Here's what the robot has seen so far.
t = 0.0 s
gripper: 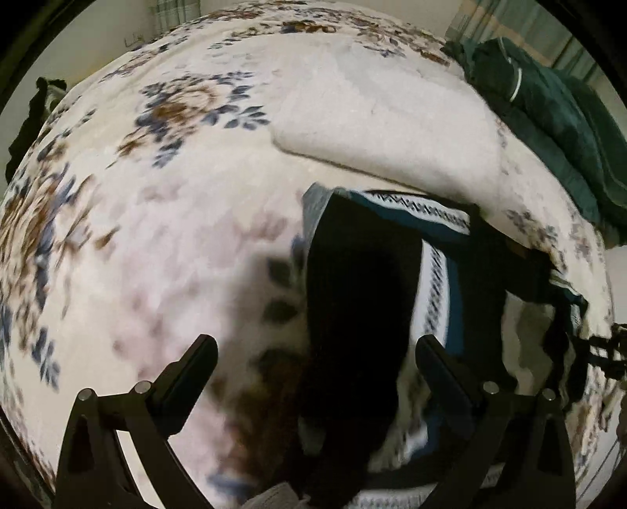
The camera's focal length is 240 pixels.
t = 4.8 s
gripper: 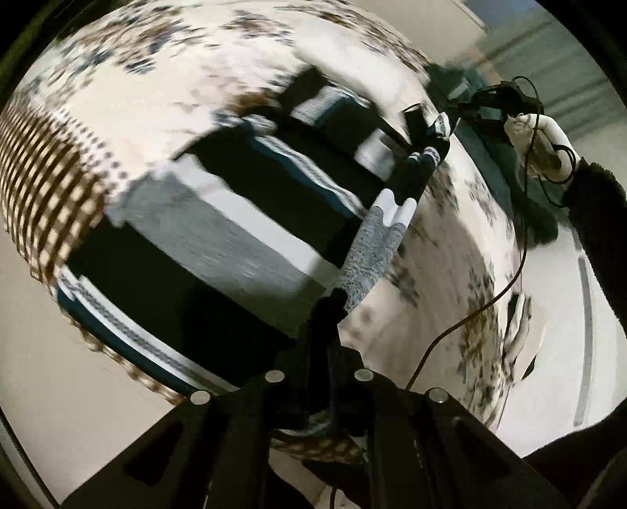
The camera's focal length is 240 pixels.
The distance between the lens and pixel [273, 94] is 30 cm.
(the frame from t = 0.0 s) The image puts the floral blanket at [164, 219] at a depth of 17 cm.
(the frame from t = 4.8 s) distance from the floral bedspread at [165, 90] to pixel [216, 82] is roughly 8 cm
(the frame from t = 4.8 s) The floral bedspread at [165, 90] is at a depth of 22 cm.
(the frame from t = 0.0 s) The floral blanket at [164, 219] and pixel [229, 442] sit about 18 cm from each other.
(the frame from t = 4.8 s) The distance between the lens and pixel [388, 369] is 29 cm.
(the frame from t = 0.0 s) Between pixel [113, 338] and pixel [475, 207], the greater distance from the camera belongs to pixel [475, 207].
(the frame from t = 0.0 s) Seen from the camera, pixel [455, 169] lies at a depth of 19 cm.
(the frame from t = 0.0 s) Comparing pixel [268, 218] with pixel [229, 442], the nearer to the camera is pixel [229, 442].
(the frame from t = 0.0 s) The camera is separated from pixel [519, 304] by 18 cm.
